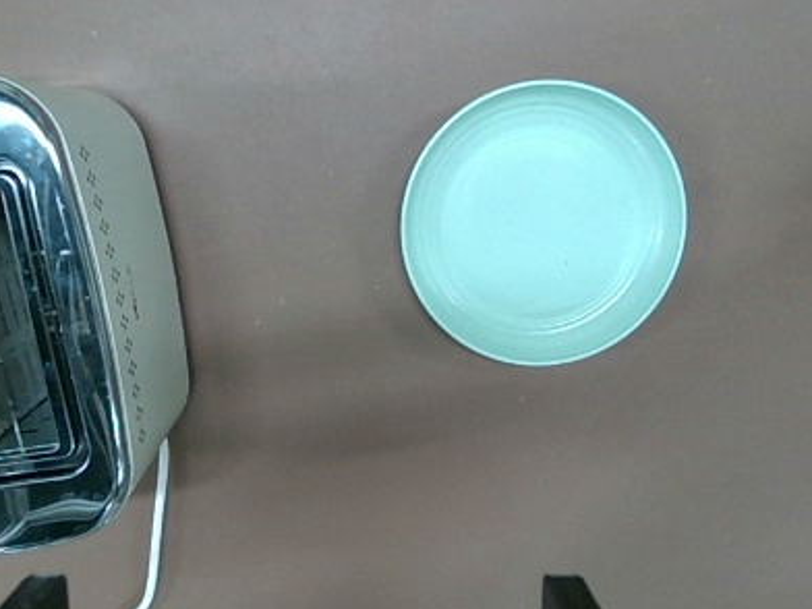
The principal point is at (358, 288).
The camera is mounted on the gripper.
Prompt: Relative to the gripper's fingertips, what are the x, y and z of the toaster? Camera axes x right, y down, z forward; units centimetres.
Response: (-12.8, -7.8, 24.0)

